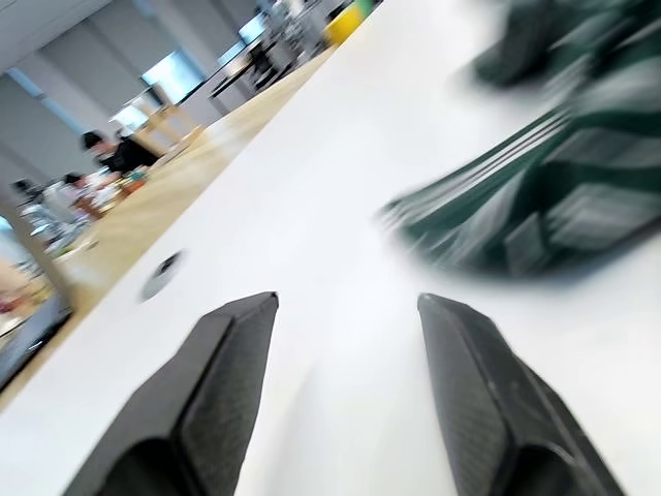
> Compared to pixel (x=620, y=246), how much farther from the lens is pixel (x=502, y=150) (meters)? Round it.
0.05
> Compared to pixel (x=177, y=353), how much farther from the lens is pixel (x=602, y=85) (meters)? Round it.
0.04
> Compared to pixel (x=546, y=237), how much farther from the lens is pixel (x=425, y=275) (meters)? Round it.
0.03
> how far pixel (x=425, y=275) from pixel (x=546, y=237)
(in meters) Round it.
0.04
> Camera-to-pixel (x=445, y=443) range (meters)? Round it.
0.08
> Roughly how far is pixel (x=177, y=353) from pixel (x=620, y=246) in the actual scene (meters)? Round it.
0.12
